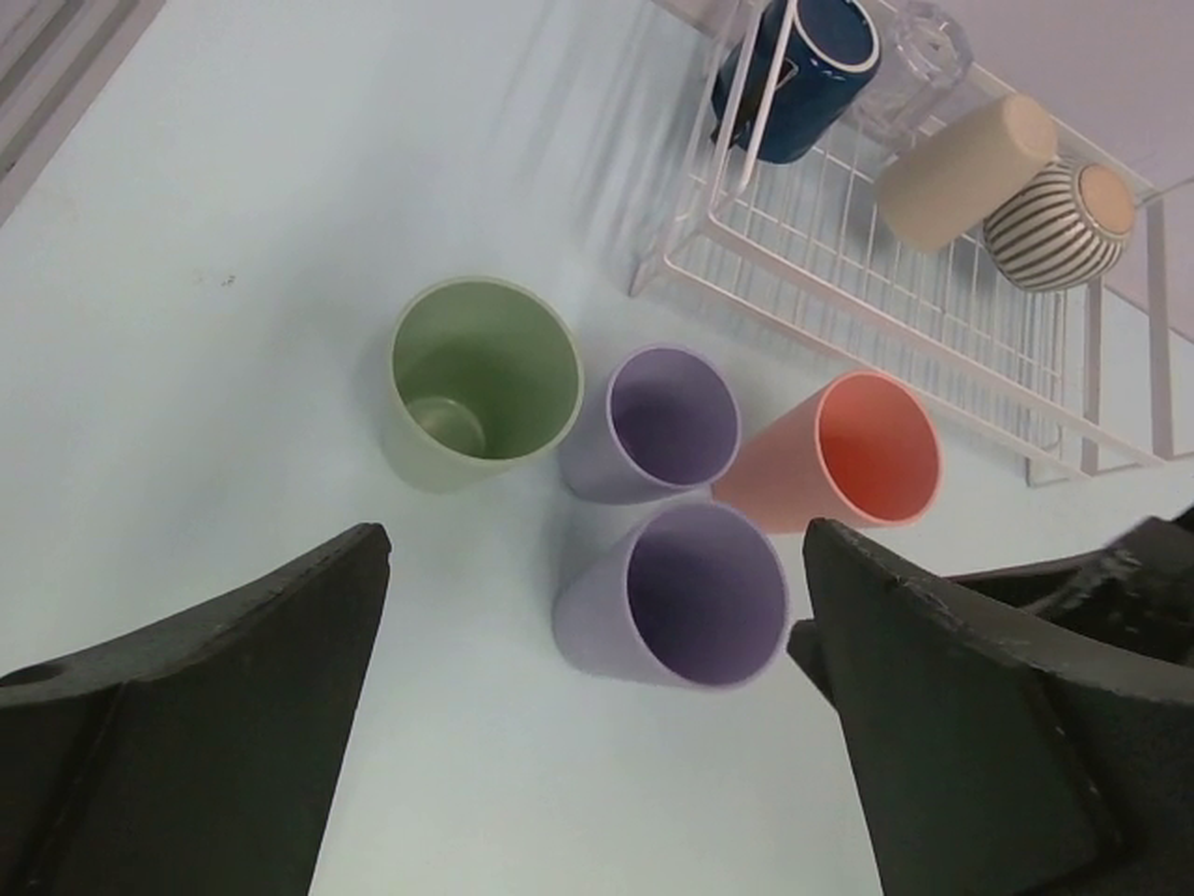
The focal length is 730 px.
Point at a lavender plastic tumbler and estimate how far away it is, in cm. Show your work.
Location: (657, 434)
Endpoints: (560, 452), (732, 398)
Size in the image = √((732 − 560)² + (452 − 398)²) = 180 px
True size ≈ 10.6 cm
Depth = focal length × true size / size in the image = 730 × 10.6 / 180 = 43.0 cm
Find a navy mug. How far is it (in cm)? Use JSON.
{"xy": [831, 55], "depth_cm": 45.8}
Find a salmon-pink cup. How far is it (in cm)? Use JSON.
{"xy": [851, 456], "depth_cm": 45.7}
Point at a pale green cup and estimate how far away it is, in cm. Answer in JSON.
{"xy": [487, 374], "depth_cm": 40.2}
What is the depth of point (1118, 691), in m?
0.063
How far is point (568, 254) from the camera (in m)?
0.495
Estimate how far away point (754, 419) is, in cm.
52.1
